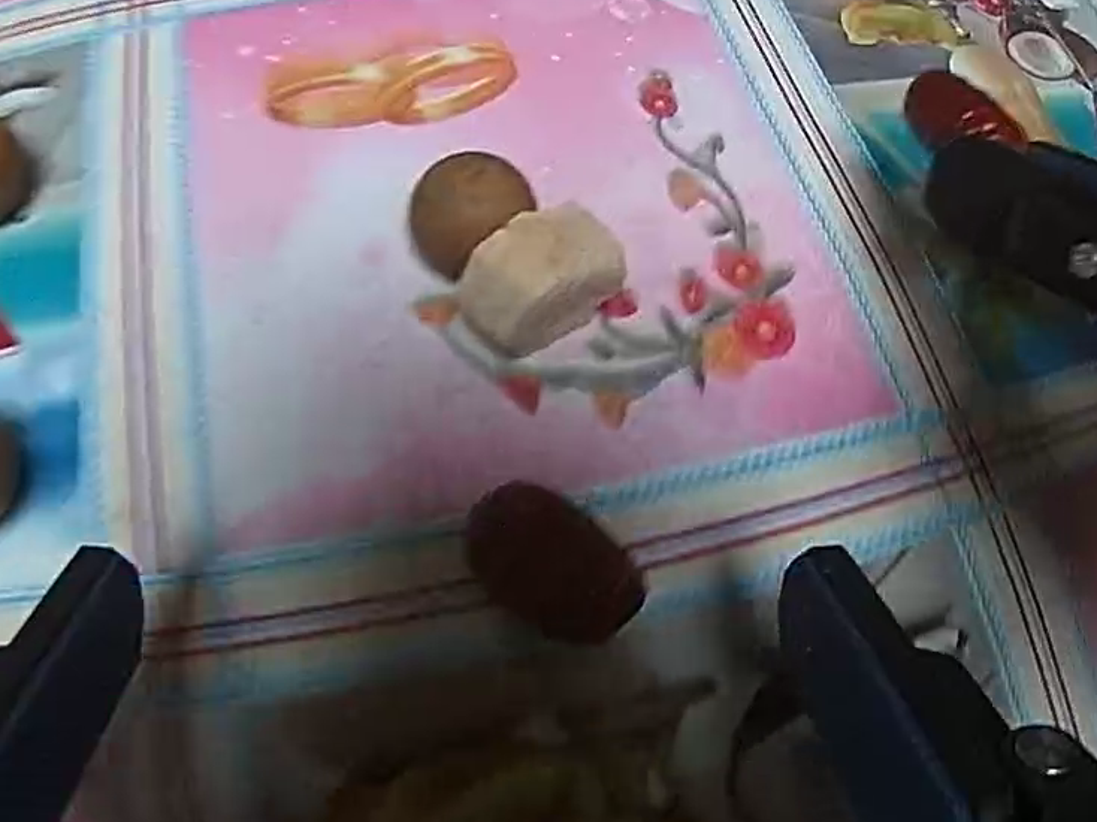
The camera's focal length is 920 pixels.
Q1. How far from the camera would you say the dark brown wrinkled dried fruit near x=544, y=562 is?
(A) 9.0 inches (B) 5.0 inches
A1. (B)

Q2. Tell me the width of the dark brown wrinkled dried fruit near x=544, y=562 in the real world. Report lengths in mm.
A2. 18 millimeters

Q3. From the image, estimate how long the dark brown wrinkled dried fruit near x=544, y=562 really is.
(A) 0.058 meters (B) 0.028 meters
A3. (B)

